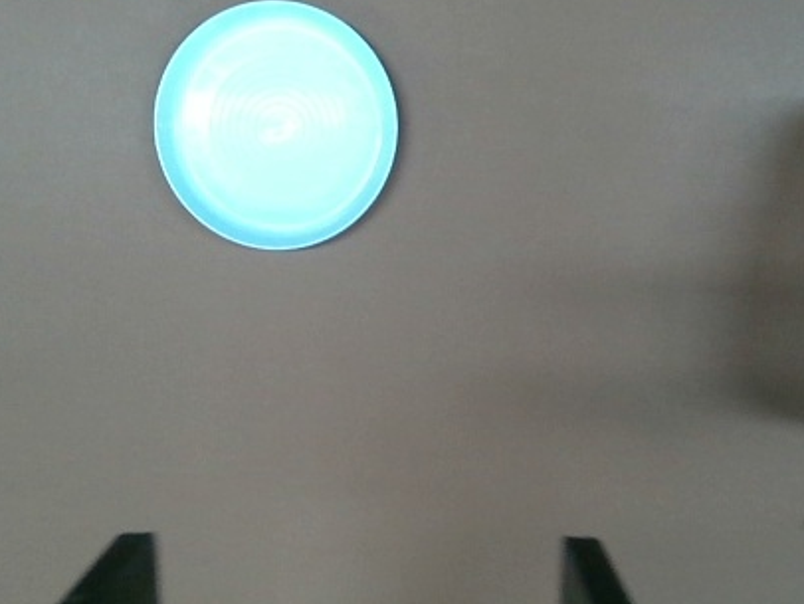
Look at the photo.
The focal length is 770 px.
the light blue plate at [274, 107] width across	18.4 cm.
viewer distance to the light blue plate at [274, 107]	58.7 cm.
